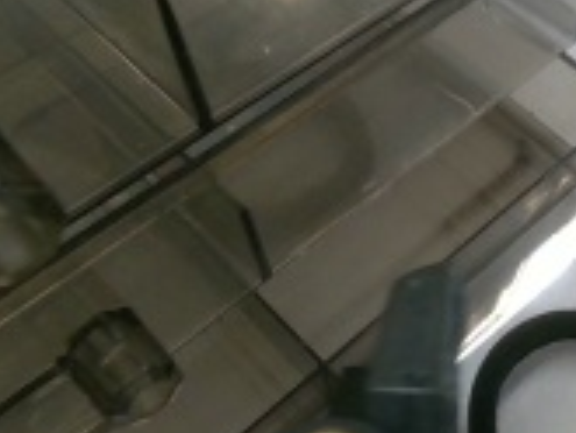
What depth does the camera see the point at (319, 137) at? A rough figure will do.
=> 101 mm.
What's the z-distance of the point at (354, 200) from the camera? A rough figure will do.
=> 117 mm.
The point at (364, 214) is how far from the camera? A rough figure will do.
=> 156 mm.
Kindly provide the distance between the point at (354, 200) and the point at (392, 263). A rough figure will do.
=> 37 mm.
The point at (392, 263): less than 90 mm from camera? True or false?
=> False.
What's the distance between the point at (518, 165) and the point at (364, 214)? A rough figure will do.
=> 36 mm.
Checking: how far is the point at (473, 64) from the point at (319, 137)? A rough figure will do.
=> 31 mm.
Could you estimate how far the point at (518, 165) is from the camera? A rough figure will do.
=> 160 mm.
